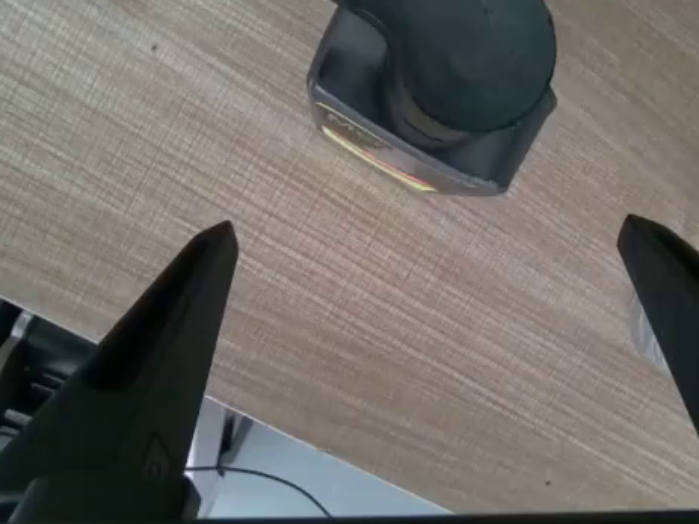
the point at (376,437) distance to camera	25.3 cm
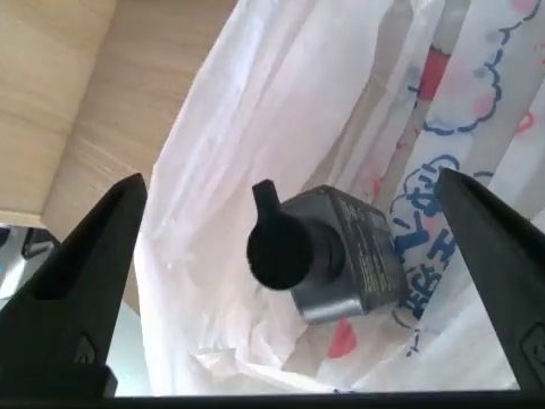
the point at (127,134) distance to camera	43.3 cm
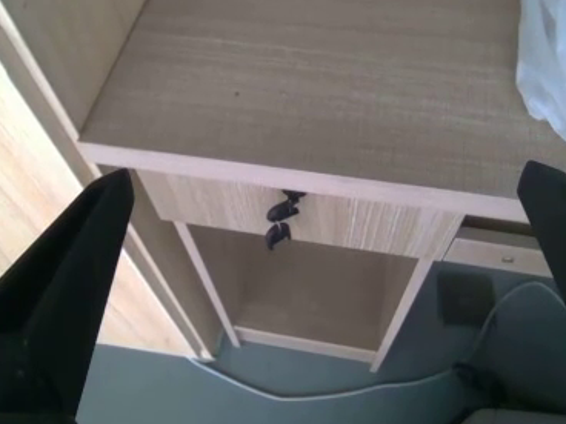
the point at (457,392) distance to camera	99.3 cm
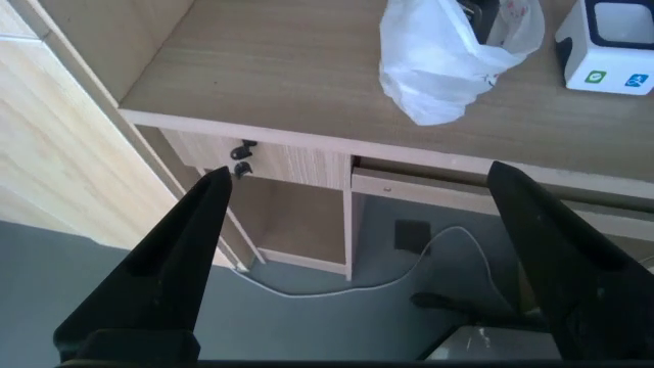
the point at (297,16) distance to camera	55.3 cm
